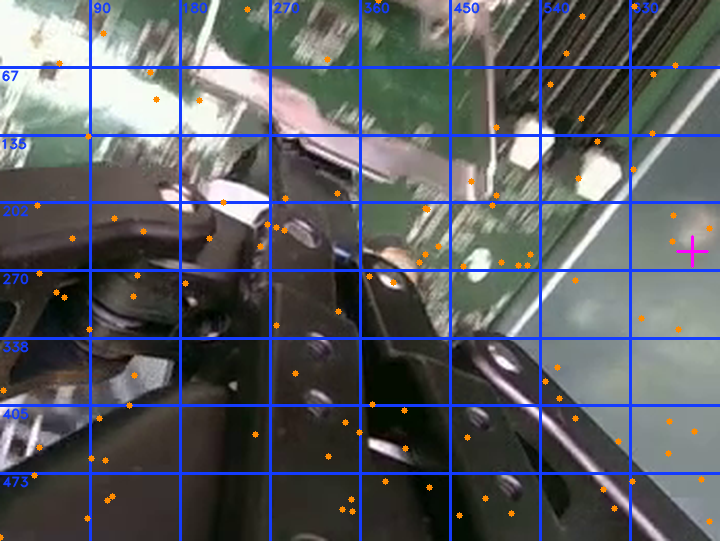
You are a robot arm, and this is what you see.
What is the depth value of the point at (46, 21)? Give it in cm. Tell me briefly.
18.3 cm from the camera.

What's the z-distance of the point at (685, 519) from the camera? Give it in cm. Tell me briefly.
Approximately 10.9 cm.

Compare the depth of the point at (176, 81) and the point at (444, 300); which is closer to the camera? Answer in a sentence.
Pretty sure it's the point at (176, 81).

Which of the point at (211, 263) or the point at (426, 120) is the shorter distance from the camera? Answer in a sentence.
The point at (211, 263) is the nearer one.

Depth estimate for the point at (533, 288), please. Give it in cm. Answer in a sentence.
The camera is 24.2 cm from the point at (533, 288).

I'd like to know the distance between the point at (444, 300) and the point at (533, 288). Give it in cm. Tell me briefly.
2.5 cm or so.

